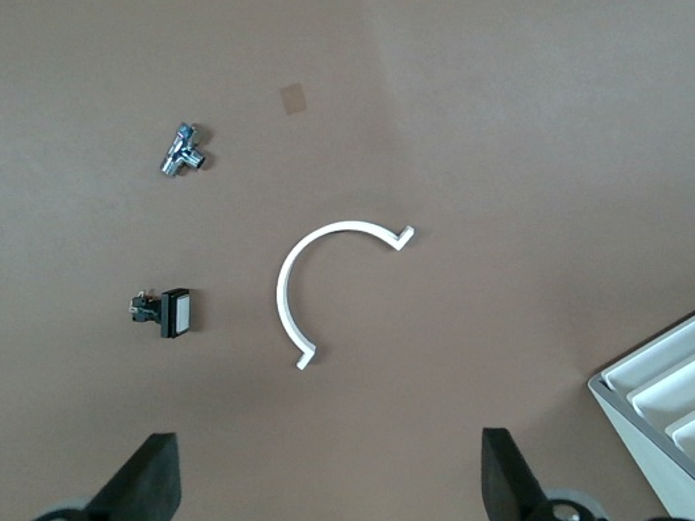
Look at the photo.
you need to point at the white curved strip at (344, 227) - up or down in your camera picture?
Up.

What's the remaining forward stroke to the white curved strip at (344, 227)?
40.9 centimetres.

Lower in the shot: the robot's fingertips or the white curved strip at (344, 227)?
The robot's fingertips.

